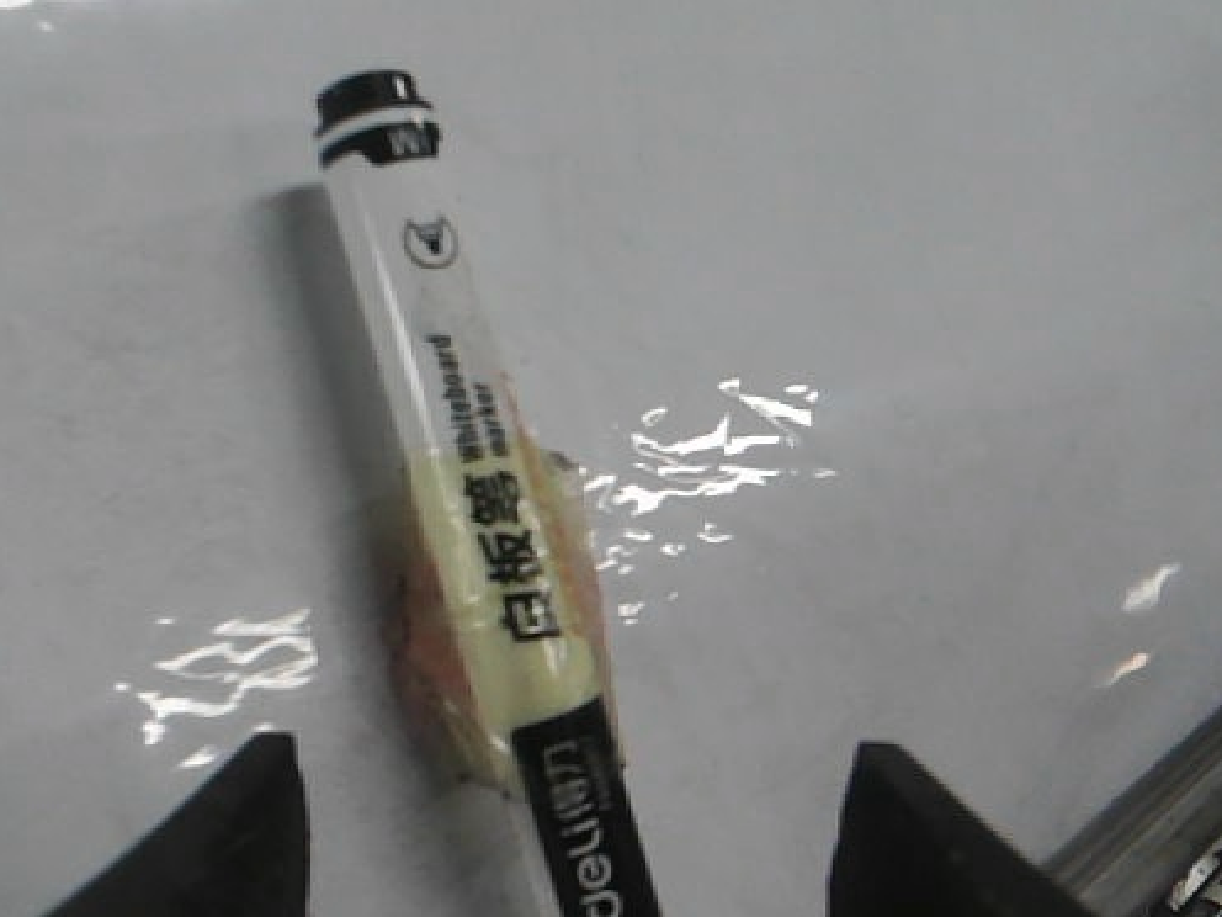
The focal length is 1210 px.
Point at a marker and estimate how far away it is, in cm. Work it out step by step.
Position in the image: (533, 725)
Edge pixels: (441, 613), (578, 581)
Size in the image = √((578 − 441)² + (613 − 581)²) = 141 px
True size ≈ 1.7 cm
Depth = focal length × true size ÷ size in the image = 1210 × 1.7 ÷ 141 = 14.6 cm
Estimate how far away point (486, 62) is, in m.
0.180
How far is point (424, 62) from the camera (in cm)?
17.4
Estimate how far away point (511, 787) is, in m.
0.141
